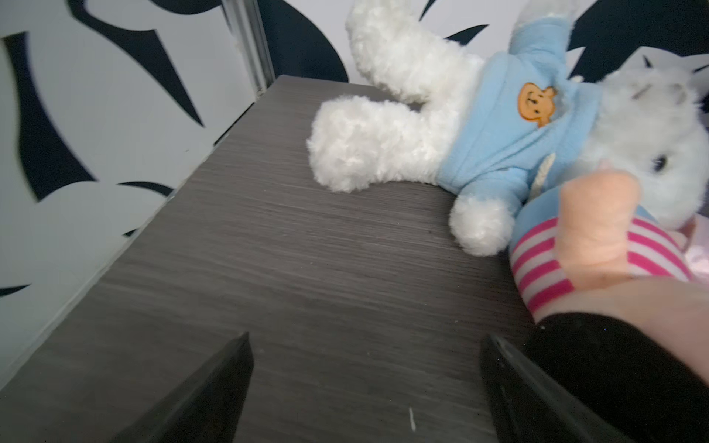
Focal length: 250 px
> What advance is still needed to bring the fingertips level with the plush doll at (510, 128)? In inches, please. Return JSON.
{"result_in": 4.7}
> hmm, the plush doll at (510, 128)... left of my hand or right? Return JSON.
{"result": "right"}
